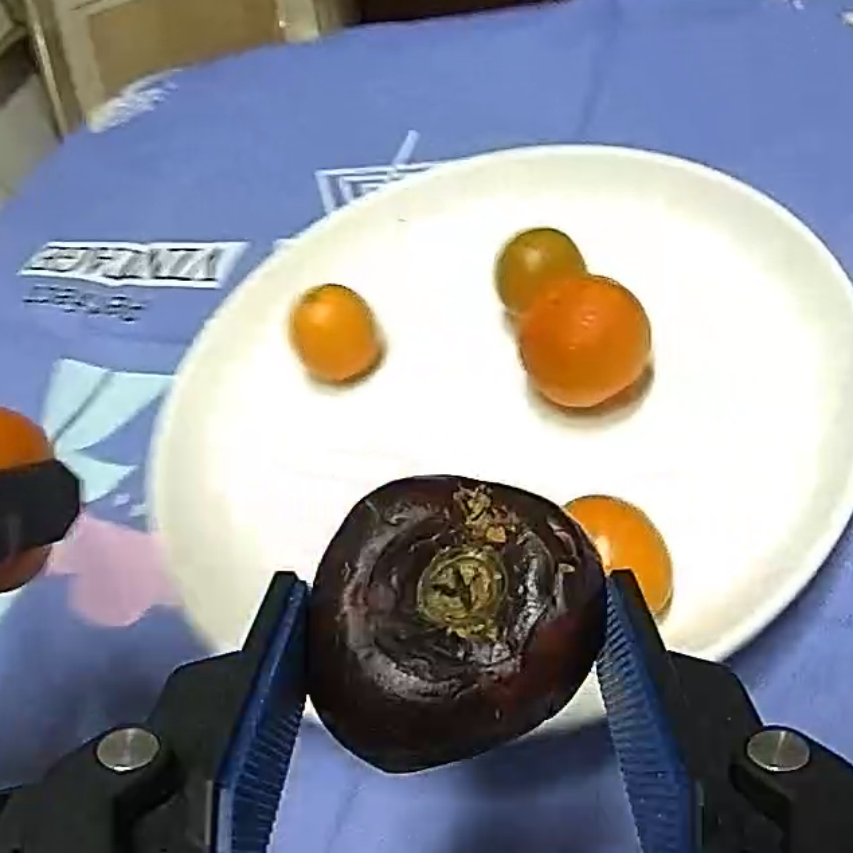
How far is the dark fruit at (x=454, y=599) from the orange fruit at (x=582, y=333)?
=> 163 millimeters
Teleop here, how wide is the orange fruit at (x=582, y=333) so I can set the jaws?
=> 44 millimeters
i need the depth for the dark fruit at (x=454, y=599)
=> 112 millimeters
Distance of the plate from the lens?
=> 258 millimeters
